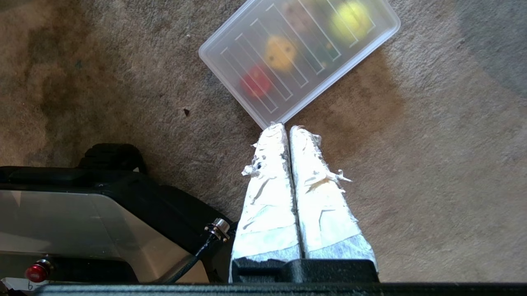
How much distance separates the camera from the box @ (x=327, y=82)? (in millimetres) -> 431 mm
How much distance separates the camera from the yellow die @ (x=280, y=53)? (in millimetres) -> 444 mm
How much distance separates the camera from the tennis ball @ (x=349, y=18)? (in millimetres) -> 421 mm
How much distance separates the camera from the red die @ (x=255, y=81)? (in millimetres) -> 456 mm
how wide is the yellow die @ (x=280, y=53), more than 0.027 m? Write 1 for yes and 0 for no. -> 1
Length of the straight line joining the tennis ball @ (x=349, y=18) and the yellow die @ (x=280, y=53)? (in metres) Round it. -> 0.12 m
